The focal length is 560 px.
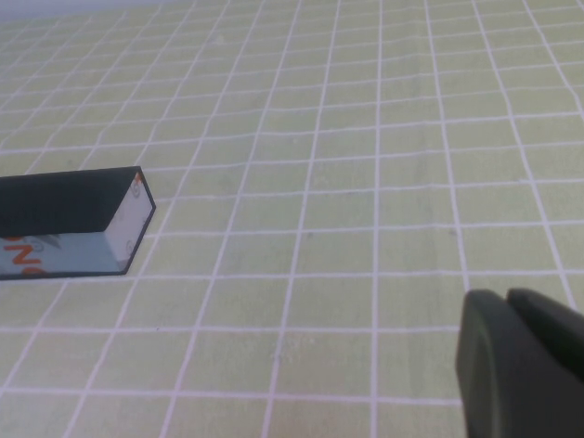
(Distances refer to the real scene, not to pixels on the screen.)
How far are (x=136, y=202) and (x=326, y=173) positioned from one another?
0.445ft

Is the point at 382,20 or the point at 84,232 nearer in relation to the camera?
the point at 84,232

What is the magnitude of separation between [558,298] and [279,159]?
8.84 inches

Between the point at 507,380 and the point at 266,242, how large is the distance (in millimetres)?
288

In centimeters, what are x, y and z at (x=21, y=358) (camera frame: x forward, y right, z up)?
(32.1, -15.4, -8.0)

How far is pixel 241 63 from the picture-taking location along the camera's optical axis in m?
0.589

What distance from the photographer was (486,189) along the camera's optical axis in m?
0.368

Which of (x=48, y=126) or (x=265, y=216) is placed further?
(x=48, y=126)

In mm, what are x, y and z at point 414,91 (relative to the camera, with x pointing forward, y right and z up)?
(481, 104, 108)

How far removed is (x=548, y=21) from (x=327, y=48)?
0.685 feet

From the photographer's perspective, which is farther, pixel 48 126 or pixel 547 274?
pixel 48 126

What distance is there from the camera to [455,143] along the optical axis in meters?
0.413

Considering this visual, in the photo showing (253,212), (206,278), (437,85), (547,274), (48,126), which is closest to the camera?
(547,274)

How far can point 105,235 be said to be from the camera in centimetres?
34.5

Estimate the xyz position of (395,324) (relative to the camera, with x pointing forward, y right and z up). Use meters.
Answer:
(0.297, 0.055, -0.056)

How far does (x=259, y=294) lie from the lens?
0.329 m

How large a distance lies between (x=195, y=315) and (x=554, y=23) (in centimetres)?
43.6

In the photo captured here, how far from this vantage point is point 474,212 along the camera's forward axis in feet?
1.160

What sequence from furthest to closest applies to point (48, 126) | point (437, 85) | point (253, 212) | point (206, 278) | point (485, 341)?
point (48, 126) > point (437, 85) > point (253, 212) > point (206, 278) > point (485, 341)

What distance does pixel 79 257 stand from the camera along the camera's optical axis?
355mm

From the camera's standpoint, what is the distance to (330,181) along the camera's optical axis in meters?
0.404

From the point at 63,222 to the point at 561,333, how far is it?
0.316 m

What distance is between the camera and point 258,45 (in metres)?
0.617
